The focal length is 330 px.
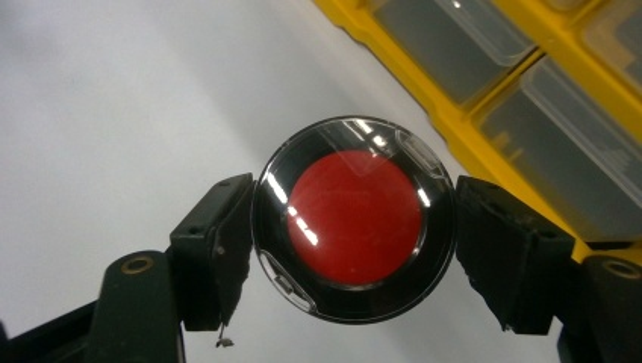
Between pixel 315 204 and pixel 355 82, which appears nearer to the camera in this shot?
pixel 315 204

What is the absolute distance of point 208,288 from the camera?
0.07 metres

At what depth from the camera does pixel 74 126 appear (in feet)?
0.81

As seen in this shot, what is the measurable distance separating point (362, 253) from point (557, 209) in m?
0.20

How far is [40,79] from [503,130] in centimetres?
34.5

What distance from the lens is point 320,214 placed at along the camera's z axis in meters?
0.09

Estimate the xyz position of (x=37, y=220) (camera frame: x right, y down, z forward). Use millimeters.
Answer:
(-199, 28, 230)

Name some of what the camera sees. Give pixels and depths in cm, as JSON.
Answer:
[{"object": "round red puck", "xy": [353, 218], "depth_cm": 8.5}]

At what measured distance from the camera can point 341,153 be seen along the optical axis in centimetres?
8.6

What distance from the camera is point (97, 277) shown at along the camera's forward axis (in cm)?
22.3

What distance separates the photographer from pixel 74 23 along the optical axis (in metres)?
0.27

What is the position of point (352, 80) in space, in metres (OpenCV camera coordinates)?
(0.026, -0.083, 0.271)

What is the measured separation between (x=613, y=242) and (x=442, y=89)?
143 millimetres

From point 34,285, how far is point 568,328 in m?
0.29

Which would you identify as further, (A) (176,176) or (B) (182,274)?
(A) (176,176)

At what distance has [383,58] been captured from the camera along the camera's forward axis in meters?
0.26

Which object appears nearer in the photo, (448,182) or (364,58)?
(448,182)

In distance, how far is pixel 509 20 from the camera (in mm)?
161
